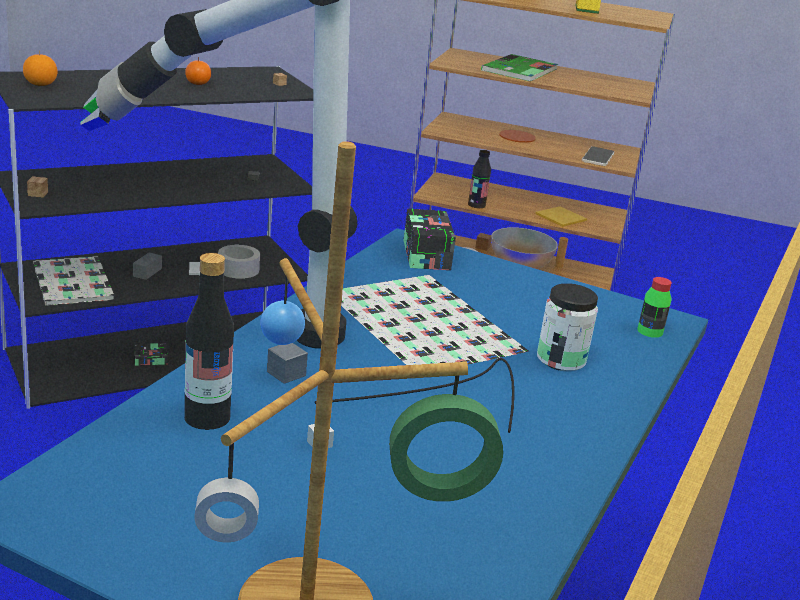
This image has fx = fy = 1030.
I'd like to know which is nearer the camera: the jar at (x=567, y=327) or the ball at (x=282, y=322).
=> ball
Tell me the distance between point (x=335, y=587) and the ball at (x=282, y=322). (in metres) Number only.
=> 0.30
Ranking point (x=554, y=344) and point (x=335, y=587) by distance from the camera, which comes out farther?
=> point (x=554, y=344)
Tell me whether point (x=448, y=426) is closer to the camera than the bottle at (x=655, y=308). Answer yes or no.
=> yes
